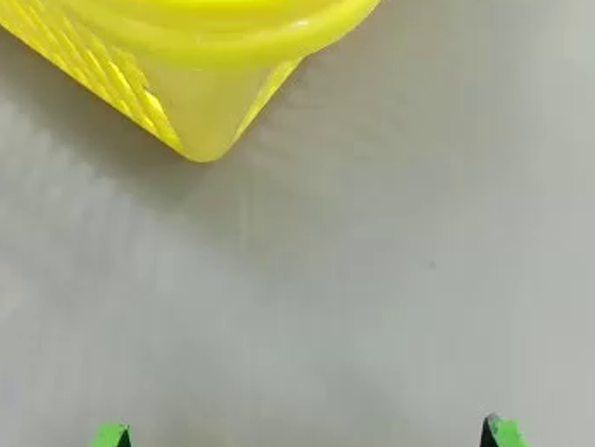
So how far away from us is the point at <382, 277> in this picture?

Its depth is about 26.1 centimeters.

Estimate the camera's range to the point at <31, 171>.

Roughly 25.2 centimeters.

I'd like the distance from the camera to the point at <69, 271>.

24.5 centimeters, roughly.

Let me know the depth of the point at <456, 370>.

The point at <456, 370> sits about 25.6 centimeters away.

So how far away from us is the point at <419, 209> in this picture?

Approximately 26.9 centimeters.

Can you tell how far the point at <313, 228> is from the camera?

Looks like 26.2 centimeters.

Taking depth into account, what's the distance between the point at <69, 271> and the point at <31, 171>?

approx 4.7 centimeters

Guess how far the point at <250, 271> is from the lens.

It's about 25.4 centimeters away.

